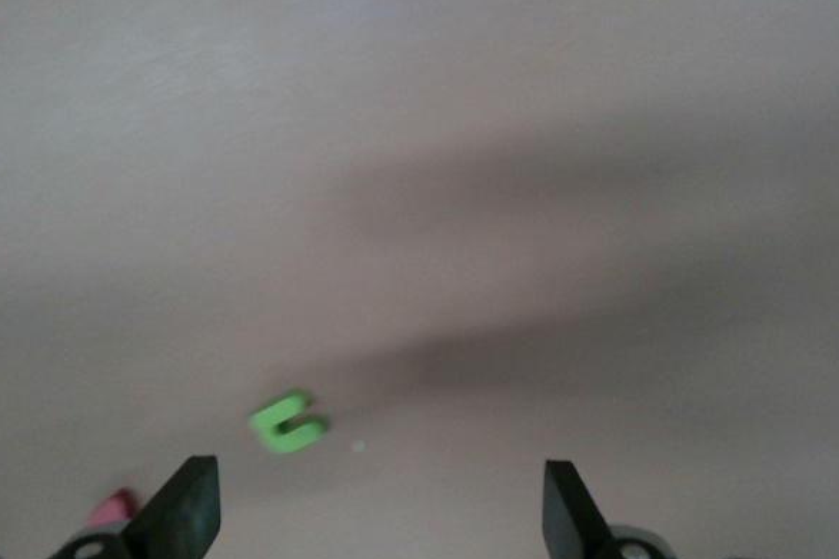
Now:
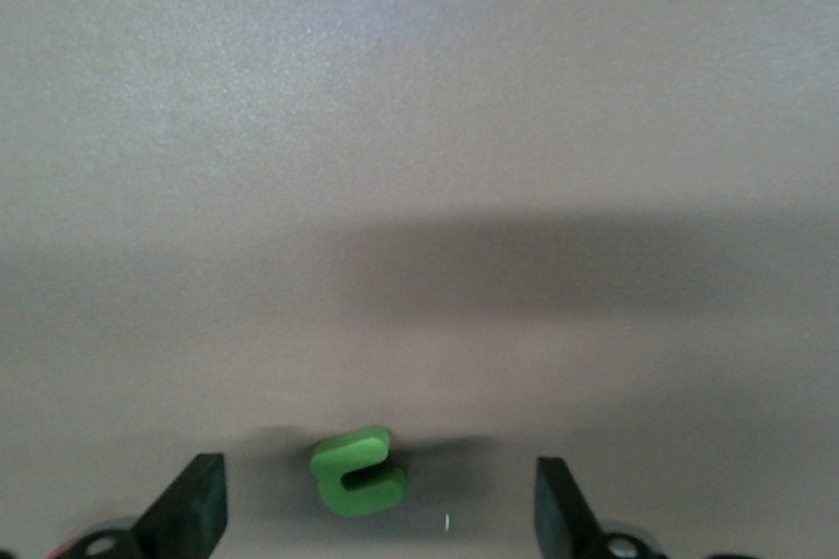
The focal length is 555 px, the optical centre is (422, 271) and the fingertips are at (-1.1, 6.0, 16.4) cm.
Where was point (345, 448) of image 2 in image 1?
[276, 405]
